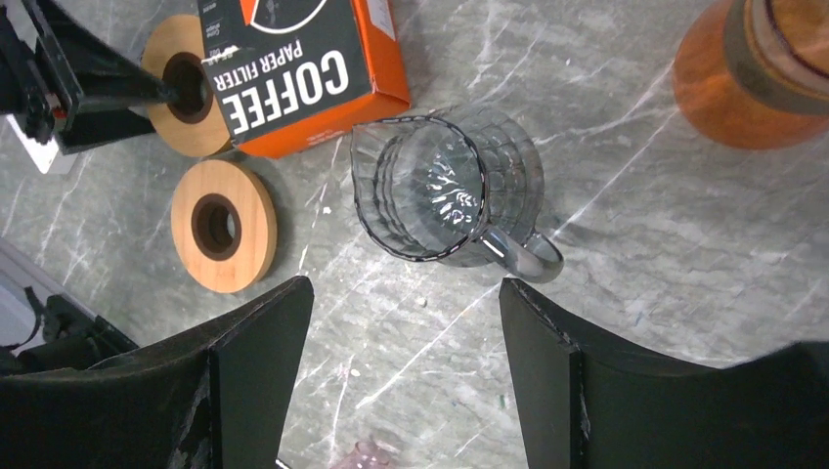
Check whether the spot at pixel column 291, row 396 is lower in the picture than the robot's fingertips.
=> Yes.
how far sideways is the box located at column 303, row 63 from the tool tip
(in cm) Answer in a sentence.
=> Centering the tool tip on the box located at column 303, row 63 calls for a sideways translation of 7.6 cm left.
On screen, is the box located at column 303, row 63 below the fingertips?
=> No.
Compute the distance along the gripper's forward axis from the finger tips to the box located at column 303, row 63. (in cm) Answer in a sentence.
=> Looking down the gripper's axis, the fingertips are behind the box located at column 303, row 63 by 19.2 cm.
